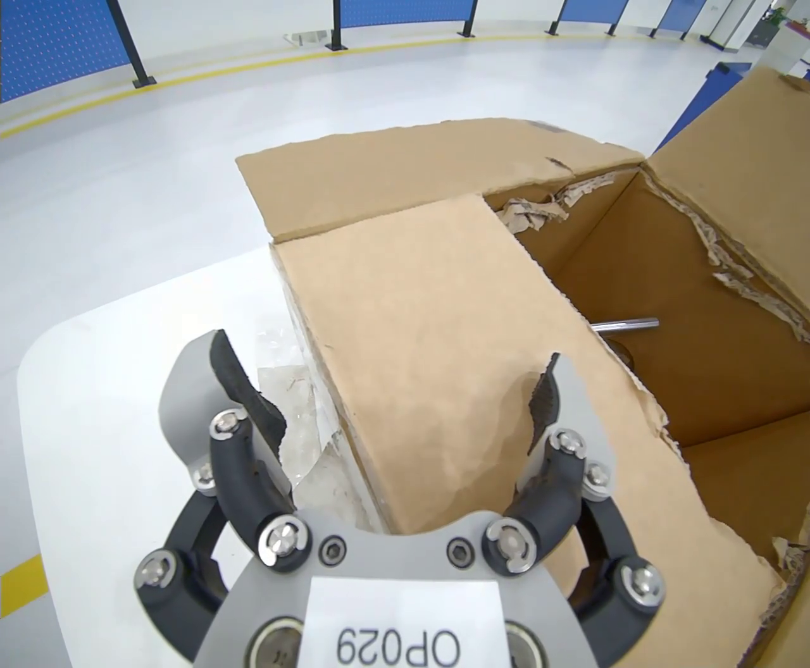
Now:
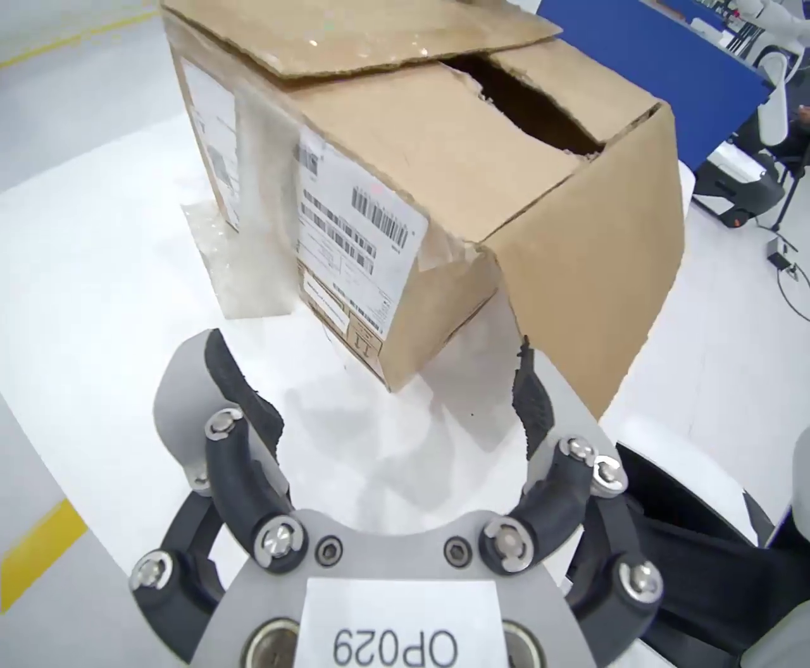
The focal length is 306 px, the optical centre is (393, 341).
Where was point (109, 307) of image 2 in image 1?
[159, 494]
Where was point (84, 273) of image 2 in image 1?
[146, 440]
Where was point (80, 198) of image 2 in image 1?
[164, 337]
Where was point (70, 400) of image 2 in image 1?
[104, 602]
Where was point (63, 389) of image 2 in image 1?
[100, 586]
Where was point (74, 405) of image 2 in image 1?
[106, 609]
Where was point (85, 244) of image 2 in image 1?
[155, 401]
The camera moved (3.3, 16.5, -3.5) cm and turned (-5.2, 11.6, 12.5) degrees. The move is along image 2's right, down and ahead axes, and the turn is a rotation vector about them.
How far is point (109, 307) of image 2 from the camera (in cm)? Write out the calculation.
Match in image 1: (159, 494)
Lens distortion: too large to triangulate
Depth ≈ 23.0 cm
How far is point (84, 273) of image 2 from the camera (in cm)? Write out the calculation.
Match in image 1: (146, 440)
Lens distortion: too large to triangulate
Depth ≈ 23.9 cm
